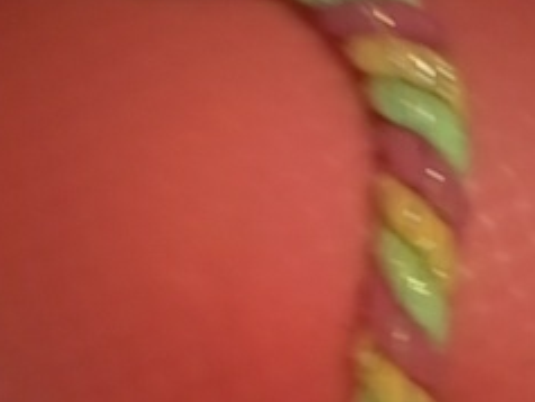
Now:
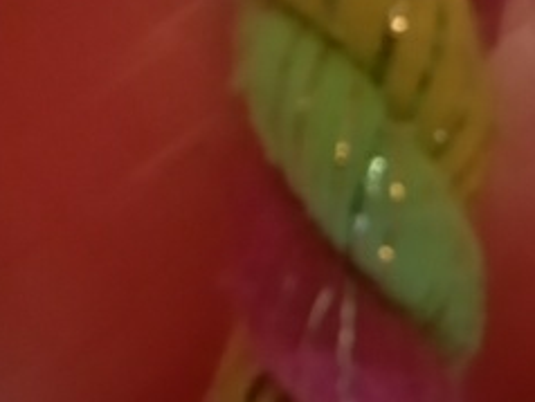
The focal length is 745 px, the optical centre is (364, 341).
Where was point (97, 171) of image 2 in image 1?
[299, 271]
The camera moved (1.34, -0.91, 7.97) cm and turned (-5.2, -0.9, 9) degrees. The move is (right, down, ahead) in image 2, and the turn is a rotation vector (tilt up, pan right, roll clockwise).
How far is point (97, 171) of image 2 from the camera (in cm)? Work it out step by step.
Match in image 1: (299, 271)
Lens distortion: small
With the camera's turn undone = (299, 271) rotated by (5.2, 0.9, -9) degrees = (294, 213)
Shift in x = 294 - 97 = 197 px
Pixels from centre = 294 - 364 = -70 px
Depth = (focal length × move right - pixels from centre × move ahead) / shift = (745 × 1.34 - (-70) × 7.97) / 197 = (998.3 - (-557.9)) / 197 = 1556.2 / 197 = 7.9 cm
